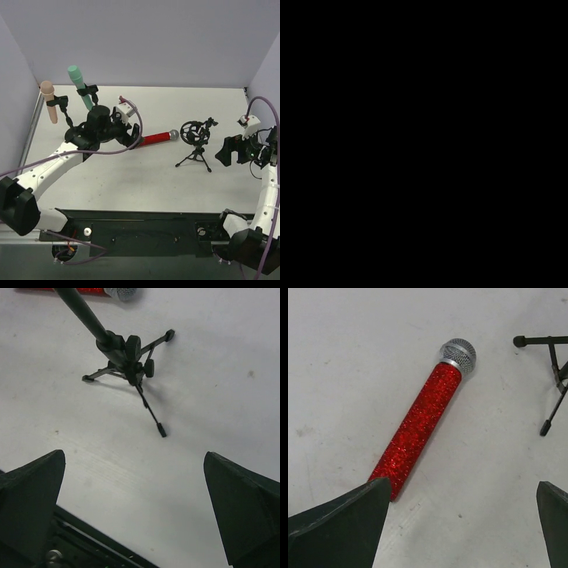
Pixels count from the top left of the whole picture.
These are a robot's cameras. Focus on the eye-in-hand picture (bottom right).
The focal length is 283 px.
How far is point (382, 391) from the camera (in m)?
0.38
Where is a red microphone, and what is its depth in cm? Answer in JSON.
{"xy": [419, 422], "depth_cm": 33.9}
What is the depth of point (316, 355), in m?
0.38
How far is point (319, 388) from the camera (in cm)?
36.9
